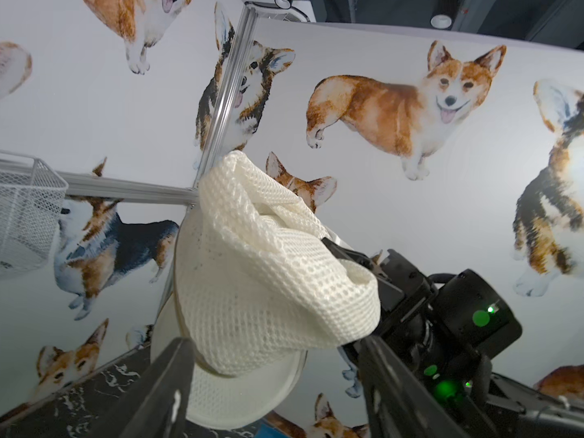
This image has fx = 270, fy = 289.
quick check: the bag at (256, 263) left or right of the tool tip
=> Left
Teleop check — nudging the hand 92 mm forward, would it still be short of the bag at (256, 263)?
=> No
